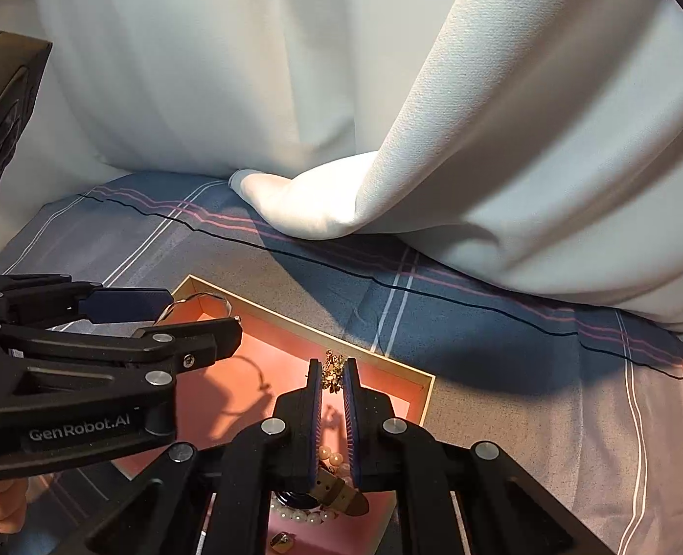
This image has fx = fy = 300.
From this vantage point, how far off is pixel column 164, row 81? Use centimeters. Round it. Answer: The depth of pixel column 164, row 81 is 24 cm.
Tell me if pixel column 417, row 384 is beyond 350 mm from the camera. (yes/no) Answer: No
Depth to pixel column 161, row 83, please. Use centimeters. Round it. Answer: Pixel column 161, row 83 lies at roughly 24 cm from the camera.
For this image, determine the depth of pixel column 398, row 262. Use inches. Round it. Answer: Pixel column 398, row 262 sits 12 in from the camera.
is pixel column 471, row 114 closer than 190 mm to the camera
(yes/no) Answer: Yes
